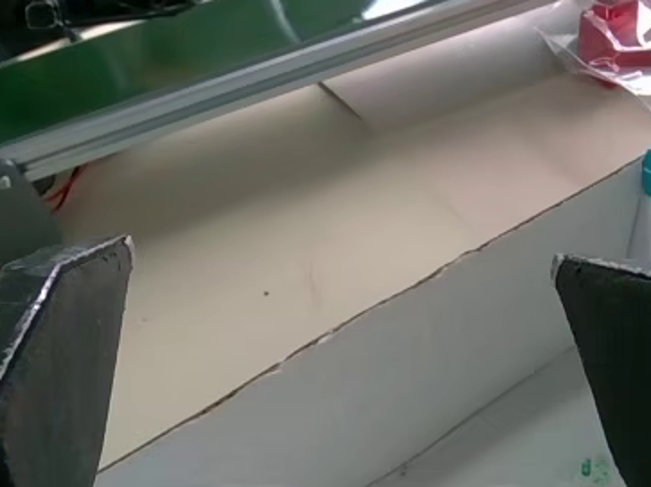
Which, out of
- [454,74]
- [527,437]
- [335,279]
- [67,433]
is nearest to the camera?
[67,433]

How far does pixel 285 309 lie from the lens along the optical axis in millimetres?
326

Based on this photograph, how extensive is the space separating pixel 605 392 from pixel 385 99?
0.353 metres

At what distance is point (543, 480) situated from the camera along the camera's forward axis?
0.814 feet

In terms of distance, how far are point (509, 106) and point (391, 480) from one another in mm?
238

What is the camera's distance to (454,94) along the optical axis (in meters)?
0.425

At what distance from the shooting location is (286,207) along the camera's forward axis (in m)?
0.375

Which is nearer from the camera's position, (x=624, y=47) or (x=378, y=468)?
(x=378, y=468)

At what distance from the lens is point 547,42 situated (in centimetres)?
41.7

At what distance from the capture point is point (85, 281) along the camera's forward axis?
0.272ft

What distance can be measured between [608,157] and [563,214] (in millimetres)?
152

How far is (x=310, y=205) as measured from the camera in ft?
1.228

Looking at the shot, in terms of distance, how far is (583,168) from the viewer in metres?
0.367

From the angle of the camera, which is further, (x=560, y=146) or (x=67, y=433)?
(x=560, y=146)

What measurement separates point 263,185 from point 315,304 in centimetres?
9.2

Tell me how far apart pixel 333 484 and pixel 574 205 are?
0.129 meters

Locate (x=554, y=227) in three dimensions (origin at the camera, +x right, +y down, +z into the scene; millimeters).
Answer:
(76, -5, 238)

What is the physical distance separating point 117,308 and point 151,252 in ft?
0.895

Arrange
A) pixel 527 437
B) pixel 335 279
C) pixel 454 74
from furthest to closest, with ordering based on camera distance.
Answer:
pixel 454 74
pixel 335 279
pixel 527 437

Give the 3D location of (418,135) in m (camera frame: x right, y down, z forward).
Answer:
(0.052, -0.061, 0.403)

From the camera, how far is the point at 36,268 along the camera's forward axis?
0.077m

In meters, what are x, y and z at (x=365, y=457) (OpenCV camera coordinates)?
(0.014, 0.077, 0.257)

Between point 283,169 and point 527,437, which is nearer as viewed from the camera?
point 527,437
